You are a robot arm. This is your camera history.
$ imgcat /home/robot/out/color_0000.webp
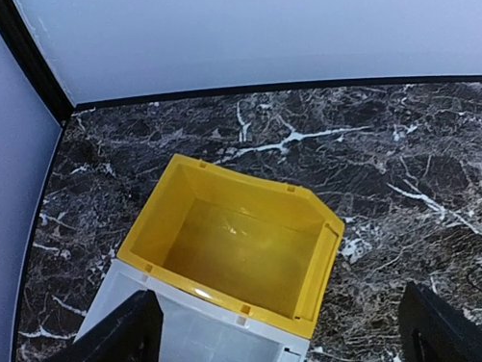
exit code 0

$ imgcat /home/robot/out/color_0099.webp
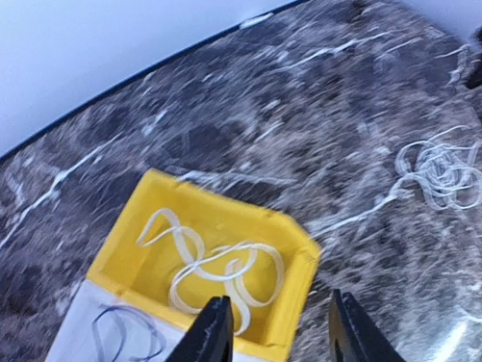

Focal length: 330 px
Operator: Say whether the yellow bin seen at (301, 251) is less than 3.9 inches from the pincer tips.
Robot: no
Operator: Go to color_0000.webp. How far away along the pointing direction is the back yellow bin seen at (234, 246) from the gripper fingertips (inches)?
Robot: 7.8
